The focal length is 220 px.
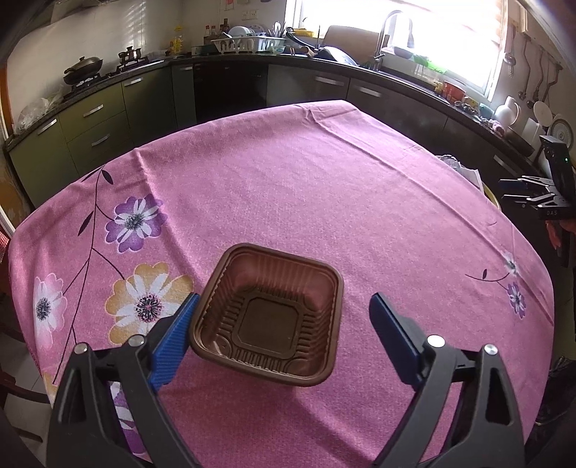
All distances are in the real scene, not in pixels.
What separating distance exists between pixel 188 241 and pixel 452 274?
0.750 feet

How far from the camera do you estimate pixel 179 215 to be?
174mm

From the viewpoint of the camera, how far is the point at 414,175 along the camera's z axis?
26.1cm

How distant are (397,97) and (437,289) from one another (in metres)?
0.797

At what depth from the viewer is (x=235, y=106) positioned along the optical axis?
3.521 feet

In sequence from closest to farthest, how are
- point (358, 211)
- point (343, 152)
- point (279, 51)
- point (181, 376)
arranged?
1. point (181, 376)
2. point (358, 211)
3. point (343, 152)
4. point (279, 51)

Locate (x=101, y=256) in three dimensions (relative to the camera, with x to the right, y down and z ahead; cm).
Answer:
(-15.3, 1.7, 13.7)

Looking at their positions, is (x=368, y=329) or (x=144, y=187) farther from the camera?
(x=144, y=187)

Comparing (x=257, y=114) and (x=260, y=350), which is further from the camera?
(x=257, y=114)

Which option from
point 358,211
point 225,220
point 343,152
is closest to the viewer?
point 225,220

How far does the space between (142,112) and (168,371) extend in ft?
5.499

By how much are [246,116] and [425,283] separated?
0.288 metres

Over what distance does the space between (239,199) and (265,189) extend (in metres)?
0.028

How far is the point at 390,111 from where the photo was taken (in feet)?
2.246

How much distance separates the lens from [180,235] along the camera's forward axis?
0.160 meters

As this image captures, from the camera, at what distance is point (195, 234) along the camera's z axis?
16.2cm

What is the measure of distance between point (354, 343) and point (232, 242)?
0.110m

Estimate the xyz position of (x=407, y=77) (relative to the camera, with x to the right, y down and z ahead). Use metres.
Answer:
(0.705, -0.915, 0.884)

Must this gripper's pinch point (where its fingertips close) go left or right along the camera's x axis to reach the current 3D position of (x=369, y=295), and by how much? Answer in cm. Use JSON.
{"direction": "right", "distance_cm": 5.9}

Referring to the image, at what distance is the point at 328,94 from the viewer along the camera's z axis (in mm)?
777

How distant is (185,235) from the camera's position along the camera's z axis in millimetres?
161

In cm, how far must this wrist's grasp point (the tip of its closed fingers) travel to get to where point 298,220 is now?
7.1

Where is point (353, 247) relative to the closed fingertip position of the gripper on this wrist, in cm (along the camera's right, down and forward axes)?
(5.4, -2.7, 3.8)

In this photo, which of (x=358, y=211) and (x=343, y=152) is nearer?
(x=358, y=211)

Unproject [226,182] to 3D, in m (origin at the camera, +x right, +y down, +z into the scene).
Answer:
(-0.057, -0.053, 0.207)

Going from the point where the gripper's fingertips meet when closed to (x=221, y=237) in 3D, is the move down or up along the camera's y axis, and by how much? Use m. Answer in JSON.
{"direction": "up", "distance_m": 0.034}

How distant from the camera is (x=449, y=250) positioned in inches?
6.98
